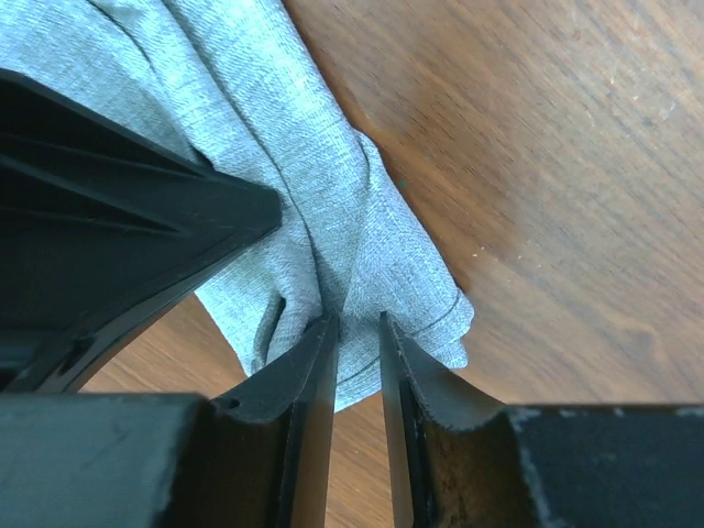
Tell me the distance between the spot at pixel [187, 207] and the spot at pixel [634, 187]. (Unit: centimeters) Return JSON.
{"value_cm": 13.2}
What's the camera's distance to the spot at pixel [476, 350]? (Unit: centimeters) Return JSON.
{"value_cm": 17.3}
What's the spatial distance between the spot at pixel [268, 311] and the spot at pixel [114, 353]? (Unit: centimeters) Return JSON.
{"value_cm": 5.9}
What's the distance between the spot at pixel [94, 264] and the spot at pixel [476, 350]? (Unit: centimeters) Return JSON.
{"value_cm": 13.6}
